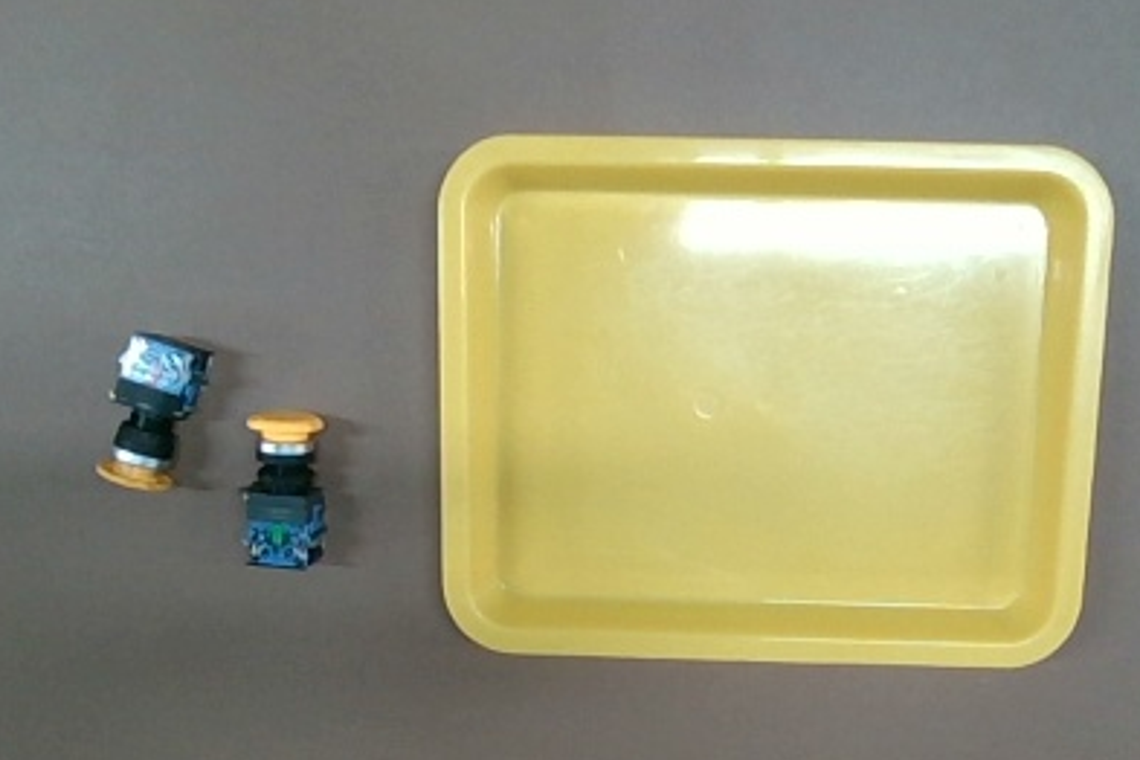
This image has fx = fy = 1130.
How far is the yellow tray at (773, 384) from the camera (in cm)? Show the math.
True span ≈ 33.4 cm
Opposite edges: (443, 393), (1096, 408)
Span in pixels = √((1096 − 443)² + (408 − 393)²) = 653 px
Depth = focal length × true span ÷ span in pixels = 1130 × 33.4 ÷ 653 = 57.8 cm
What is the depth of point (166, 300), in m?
0.602
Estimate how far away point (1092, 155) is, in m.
0.566
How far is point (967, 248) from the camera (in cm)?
57.8
